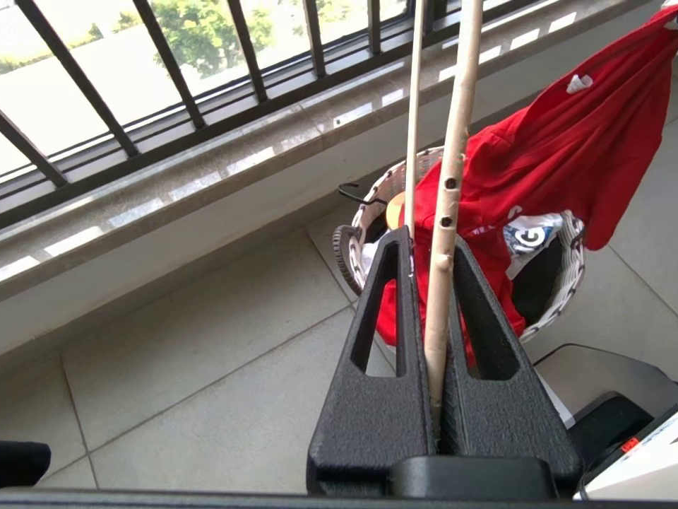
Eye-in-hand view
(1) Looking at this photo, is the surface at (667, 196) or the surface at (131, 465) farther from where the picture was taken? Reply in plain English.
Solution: Looking at the surface at (667, 196) and the surface at (131, 465), the one further back is the surface at (667, 196).
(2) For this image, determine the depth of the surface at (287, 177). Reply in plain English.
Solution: From the viewpoint of this photo, the surface at (287, 177) is 1030 millimeters away.
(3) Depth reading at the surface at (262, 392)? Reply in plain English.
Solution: The camera is separated from the surface at (262, 392) by 1000 millimeters.
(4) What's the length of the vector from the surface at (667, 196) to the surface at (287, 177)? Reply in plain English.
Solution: The distance from the surface at (667, 196) to the surface at (287, 177) is 1018 millimeters.
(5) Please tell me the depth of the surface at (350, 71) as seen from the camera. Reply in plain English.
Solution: From the lens, the surface at (350, 71) is about 1028 millimeters away.
